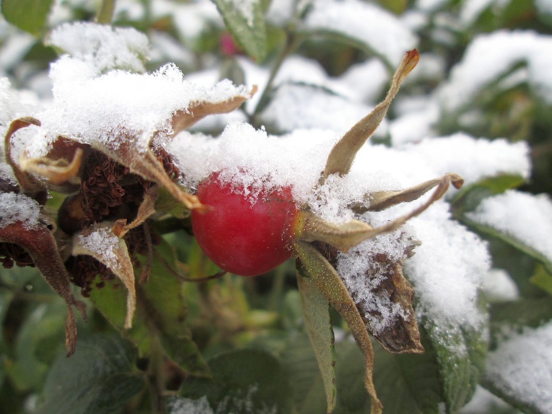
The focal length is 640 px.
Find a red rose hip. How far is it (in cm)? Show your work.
Position in the image: (244, 227)
Edge pixels: (194, 210), (290, 244)
Span in the image = sqrt((290 - 194)^2 + (244 - 210)^2) = 102 px
True span: about 1.4 cm
Depth = focal length * true span / span in the image = 640 * 1.4 / 102 = 8.8 cm
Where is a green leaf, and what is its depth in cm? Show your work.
Position in the image: (156, 313)
Edge pixels: (135, 270), (196, 374)
Span in the image = sqrt((196 - 135)^2 + (374 - 270)^2) = 121 px
True span: about 2.0 cm
Depth = focal length * true span / span in the image = 640 * 2.0 / 121 = 10.6 cm
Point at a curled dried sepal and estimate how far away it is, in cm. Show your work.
Position in the image: (359, 228)
Edge pixels: (295, 238), (461, 185)
Span in the image = sqrt((461 - 295)^2 + (238 - 185)^2) = 174 px
True span: about 2.2 cm
Depth = focal length * true span / span in the image = 640 * 2.2 / 174 = 8.1 cm
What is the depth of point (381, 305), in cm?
8.7
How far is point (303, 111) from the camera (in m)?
0.14
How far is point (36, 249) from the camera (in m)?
0.09
